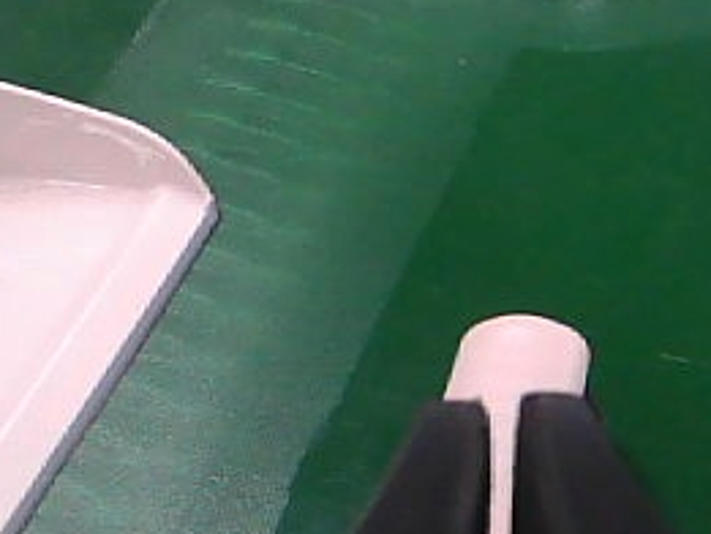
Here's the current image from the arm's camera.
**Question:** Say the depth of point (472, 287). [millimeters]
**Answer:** Its depth is about 467 mm.

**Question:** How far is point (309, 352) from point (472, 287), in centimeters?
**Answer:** ~6.0 cm

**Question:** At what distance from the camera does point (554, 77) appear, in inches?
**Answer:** It's about 21.0 in away.

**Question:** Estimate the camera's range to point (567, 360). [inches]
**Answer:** Estimated at 14.5 in.

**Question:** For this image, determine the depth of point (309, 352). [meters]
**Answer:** Close to 0.457 m.

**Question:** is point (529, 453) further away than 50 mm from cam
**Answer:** Yep.

